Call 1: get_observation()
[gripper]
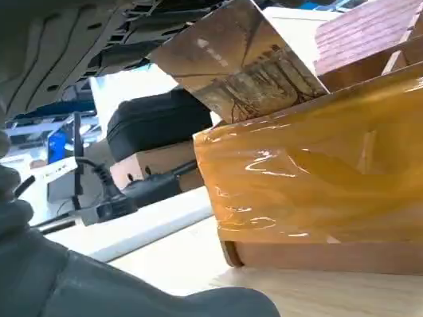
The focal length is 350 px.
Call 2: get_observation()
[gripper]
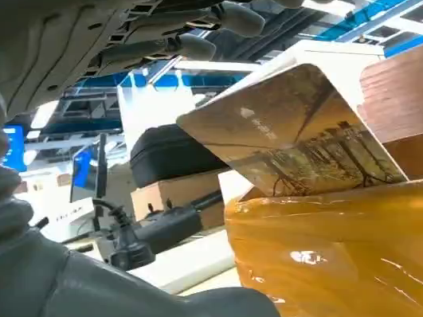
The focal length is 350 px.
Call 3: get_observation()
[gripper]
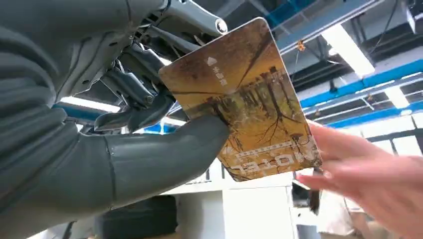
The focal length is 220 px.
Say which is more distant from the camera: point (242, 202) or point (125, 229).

point (125, 229)

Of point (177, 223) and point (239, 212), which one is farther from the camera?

point (177, 223)

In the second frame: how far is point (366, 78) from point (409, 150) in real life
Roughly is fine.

around 6in

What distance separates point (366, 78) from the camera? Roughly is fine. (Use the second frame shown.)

around 10in

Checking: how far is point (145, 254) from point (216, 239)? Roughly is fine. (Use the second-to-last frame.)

around 3in

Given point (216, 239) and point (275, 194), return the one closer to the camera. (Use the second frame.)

point (275, 194)

